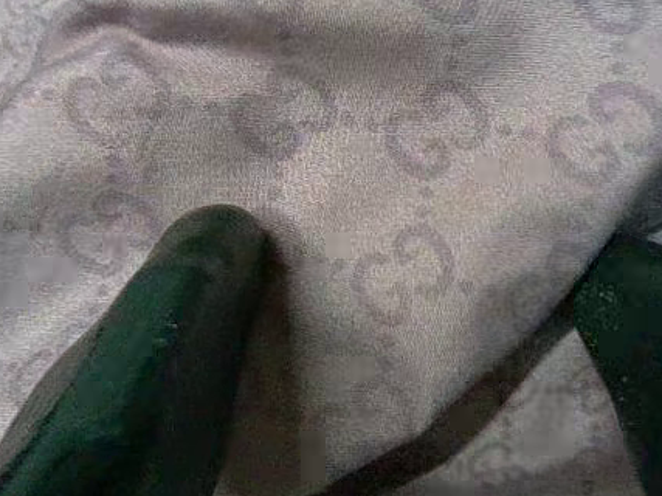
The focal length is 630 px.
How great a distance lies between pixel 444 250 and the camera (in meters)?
0.094

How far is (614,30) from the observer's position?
0.080 metres

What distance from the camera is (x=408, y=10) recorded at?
89 mm

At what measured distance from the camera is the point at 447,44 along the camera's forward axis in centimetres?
9.0

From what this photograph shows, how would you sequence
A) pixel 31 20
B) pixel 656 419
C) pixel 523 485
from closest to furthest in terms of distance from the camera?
pixel 656 419
pixel 523 485
pixel 31 20

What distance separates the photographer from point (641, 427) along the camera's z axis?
78 mm

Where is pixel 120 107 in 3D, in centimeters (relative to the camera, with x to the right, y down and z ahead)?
(-3.4, -2.3, 10.3)

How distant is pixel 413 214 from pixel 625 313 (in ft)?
0.112

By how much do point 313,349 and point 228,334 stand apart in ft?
0.062

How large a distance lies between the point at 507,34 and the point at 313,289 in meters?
0.049

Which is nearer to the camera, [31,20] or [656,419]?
[656,419]

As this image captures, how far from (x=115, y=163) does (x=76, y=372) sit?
0.051 metres

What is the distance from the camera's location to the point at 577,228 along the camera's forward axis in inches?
3.38

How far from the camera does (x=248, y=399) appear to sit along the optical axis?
10.1cm

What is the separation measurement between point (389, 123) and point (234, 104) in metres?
0.025

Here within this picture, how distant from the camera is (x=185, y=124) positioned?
0.339 ft

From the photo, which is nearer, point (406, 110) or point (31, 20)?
point (406, 110)

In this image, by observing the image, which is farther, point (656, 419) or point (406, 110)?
point (406, 110)

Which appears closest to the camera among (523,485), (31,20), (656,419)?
(656,419)

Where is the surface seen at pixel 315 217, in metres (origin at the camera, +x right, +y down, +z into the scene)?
(-0.002, -0.005, 0.103)

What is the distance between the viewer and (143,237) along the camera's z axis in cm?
11.0

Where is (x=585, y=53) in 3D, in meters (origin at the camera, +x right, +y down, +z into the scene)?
(0.035, -0.027, 0.083)
